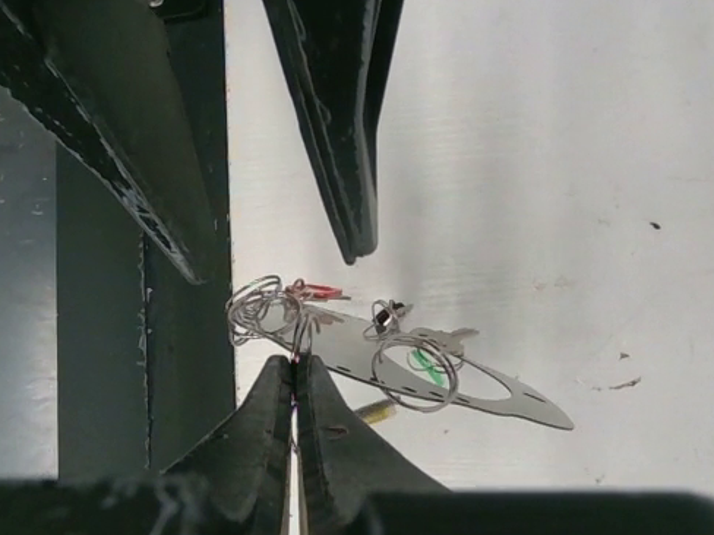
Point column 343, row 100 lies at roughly 4.8 inches from the camera.
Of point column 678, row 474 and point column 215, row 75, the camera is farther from point column 215, row 75.
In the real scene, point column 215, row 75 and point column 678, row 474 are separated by 14.6 inches, point to point.
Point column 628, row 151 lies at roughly 15.1 inches from the camera.
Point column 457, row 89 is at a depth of 15.7 inches.
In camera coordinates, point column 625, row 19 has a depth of 15.5 inches.
